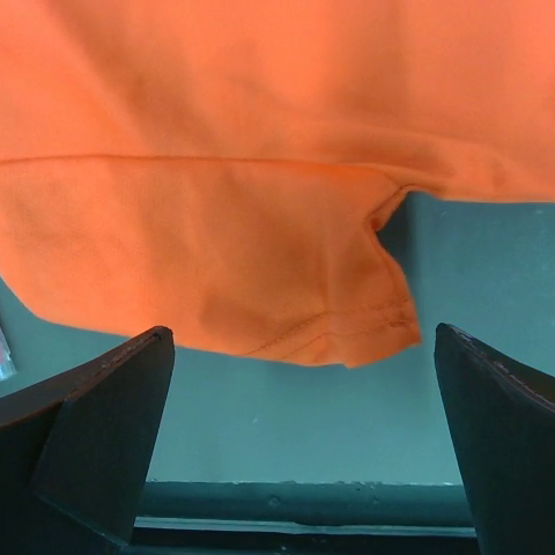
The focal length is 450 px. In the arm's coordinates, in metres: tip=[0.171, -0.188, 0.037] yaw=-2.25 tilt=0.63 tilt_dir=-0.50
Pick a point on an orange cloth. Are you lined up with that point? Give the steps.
Orange cloth: at (191, 167)
Spot straight below the gripper: (306, 323)
Offset right in the image ≈ -0.042 m
Offset up in the image ≈ 0.055 m
Image right, in the arm's axes = (cos(yaw), sin(yaw)) = (cos(-2.25), sin(-2.25)) = (-0.628, -0.778)
Image up, in the arm's axes = (-sin(yaw), cos(yaw)) = (0.778, -0.628)
Move = offset right × image right + offset up × image up = -0.042 × (-0.628, -0.778) + 0.055 × (0.778, -0.628) = (0.069, -0.002) m
Target = tip + move = (0.171, -0.188) + (0.069, -0.002) = (0.240, -0.190) m
Length of the move = √(0.069² + (-0.002)²) = 0.069 m
Lined up (within 0.02 m)? 0.069 ≥ 0.02, so no
